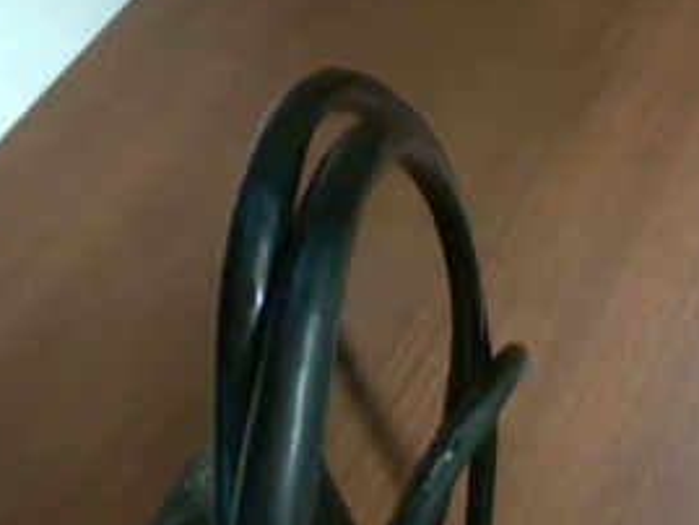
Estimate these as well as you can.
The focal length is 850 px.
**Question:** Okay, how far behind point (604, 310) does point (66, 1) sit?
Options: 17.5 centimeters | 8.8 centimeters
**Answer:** 17.5 centimeters

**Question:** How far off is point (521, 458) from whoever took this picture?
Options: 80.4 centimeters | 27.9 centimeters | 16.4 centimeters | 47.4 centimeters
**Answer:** 47.4 centimeters

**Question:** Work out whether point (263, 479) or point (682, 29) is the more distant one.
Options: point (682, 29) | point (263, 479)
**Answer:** point (682, 29)

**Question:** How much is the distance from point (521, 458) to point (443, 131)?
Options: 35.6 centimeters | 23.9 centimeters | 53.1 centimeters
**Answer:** 23.9 centimeters

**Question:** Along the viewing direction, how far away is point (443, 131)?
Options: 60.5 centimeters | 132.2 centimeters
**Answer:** 60.5 centimeters

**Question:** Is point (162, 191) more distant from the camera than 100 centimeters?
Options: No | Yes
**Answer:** No

